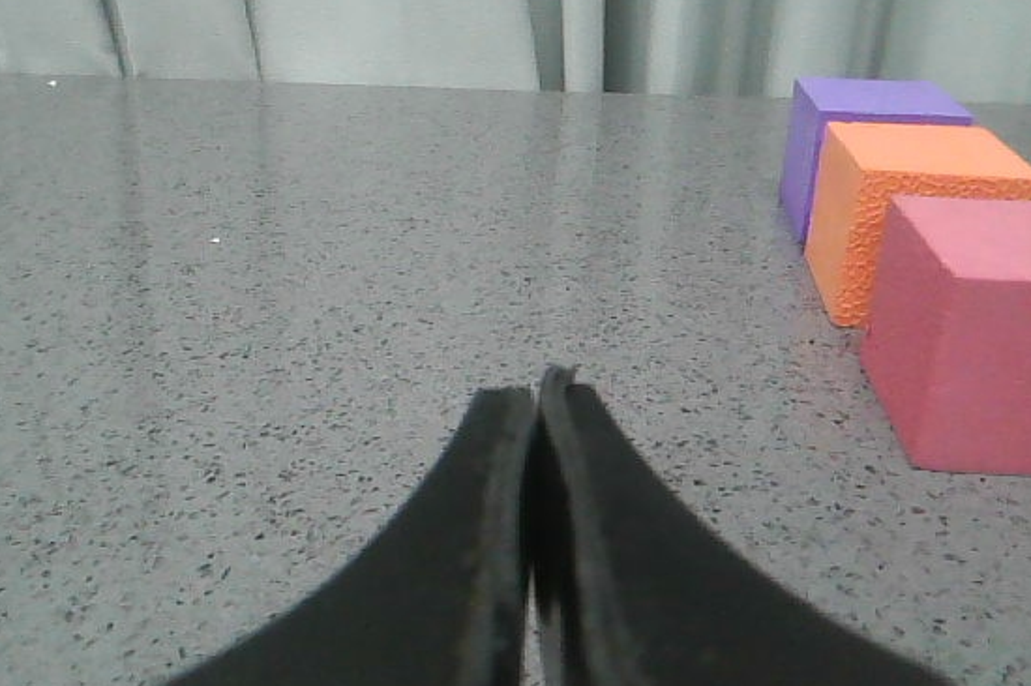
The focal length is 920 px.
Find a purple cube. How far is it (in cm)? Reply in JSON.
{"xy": [823, 102], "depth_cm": 38.8}
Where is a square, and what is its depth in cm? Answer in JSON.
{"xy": [994, 351], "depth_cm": 23.6}
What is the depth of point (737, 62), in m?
0.661
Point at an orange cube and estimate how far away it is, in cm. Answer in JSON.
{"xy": [874, 162], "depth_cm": 31.3}
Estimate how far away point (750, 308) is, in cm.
34.1
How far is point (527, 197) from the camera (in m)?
0.445
